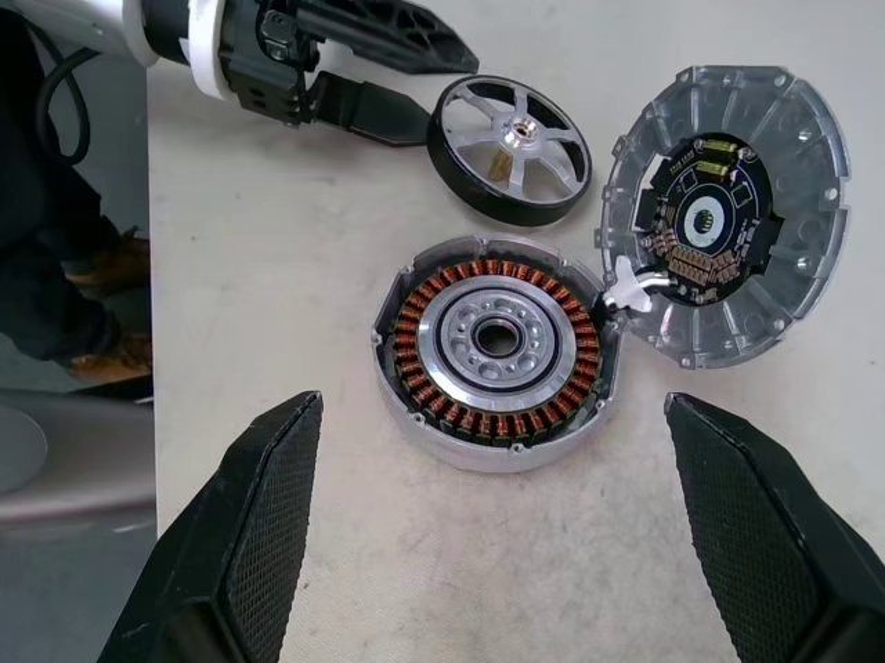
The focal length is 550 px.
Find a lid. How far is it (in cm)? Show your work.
Location: (723, 192)
Opposite edges: (717, 366), (727, 66)
Apparent size = √((727 − 717)² + (366 − 66)²) = 300 px
Real size ≈ 8.5 cm
Distance = focal length × real size ÷ apparent size = 550 × 8.5 ÷ 300 = 15.6 cm
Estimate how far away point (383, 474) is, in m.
0.196
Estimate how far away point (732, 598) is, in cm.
8.0
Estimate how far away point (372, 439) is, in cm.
20.2
